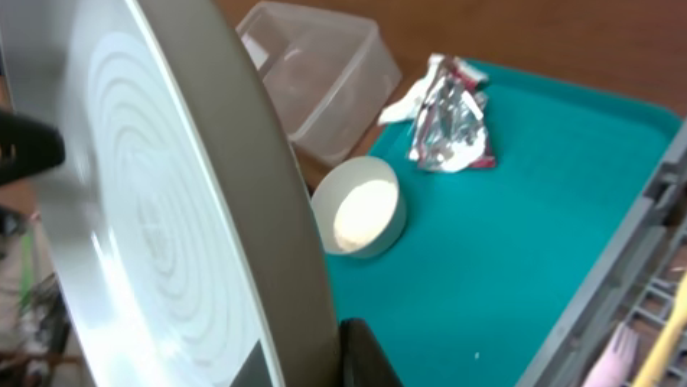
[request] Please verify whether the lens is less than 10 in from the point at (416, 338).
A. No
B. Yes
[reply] A.
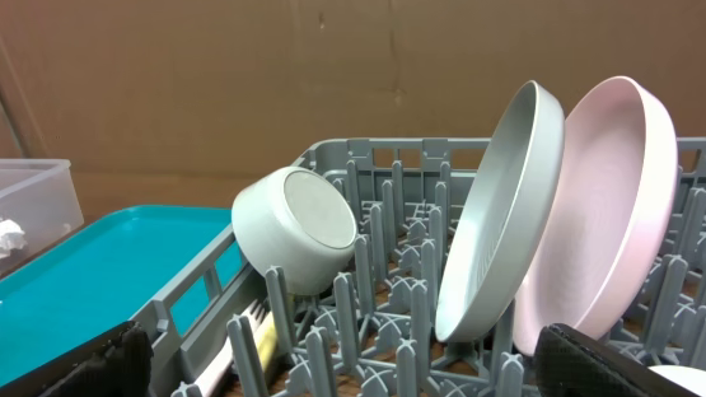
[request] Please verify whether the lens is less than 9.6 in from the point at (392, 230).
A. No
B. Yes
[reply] A.
